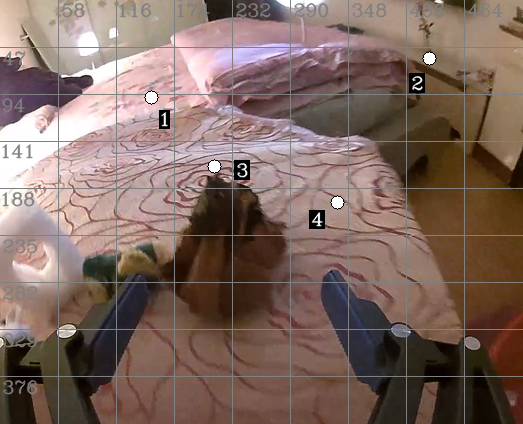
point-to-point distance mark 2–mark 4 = 1.885 m.
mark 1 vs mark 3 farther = Mark 1.
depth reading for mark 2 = 1.381 m.
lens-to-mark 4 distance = 0.231 m.
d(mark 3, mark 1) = 0.786 m.
